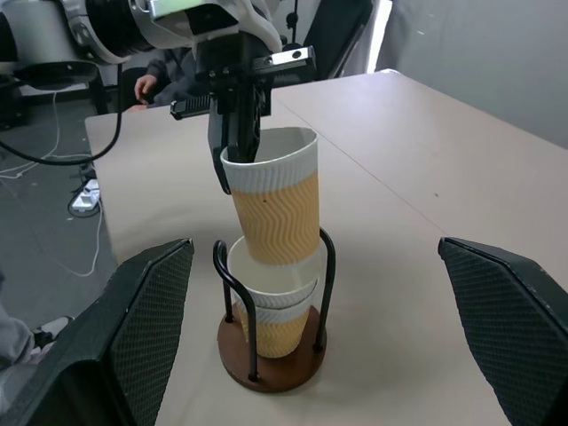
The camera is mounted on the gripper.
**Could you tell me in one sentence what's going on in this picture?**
A robot arm's gripper holds a paper cup with a tan sleeve just above a holder with a round brown base and dark curved rods, on a pale table.

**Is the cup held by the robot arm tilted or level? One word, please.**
Tilted

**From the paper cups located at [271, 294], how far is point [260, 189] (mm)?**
~74 millimetres

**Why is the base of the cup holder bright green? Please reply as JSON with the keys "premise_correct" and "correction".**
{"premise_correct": false, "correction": "The base of the cup holder is brown, not bright green."}

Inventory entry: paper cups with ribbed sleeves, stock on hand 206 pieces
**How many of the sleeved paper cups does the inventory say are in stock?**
The inventory lists 206 pieces in stock.

